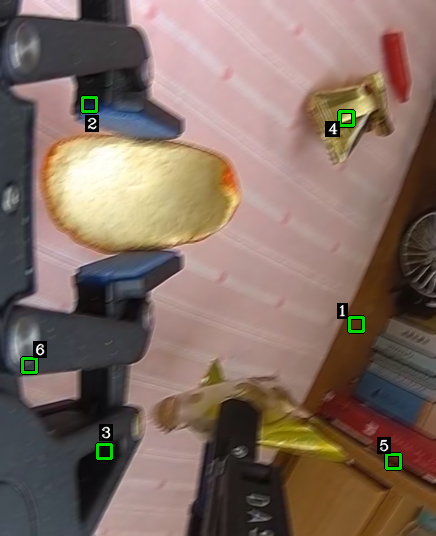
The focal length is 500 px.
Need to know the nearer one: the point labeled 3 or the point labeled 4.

the point labeled 3

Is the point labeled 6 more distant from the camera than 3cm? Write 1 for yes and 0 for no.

1

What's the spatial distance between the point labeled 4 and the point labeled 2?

18.5cm

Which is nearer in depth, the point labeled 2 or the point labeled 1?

the point labeled 2

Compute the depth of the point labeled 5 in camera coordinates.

30.8cm

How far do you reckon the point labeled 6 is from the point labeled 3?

3.7cm

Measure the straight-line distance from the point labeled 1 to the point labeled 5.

10.4cm

